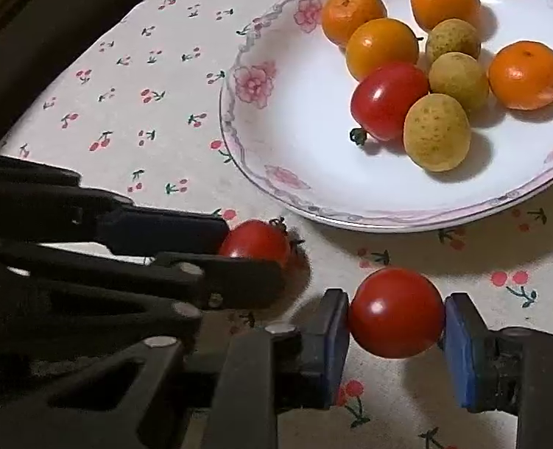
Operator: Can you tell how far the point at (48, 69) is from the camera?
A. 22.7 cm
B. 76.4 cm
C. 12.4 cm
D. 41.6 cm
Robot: D
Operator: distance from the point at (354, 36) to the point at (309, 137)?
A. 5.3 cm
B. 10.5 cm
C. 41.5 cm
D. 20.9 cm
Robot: A
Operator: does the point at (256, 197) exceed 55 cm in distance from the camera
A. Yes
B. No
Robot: B
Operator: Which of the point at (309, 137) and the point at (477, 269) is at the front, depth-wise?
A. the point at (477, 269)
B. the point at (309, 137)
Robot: A
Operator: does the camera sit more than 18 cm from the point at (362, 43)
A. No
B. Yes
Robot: B
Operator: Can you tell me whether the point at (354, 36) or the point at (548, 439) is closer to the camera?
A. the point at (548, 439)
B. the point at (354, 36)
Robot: A
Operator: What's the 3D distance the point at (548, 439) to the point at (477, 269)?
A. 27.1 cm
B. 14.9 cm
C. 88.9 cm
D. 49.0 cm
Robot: B
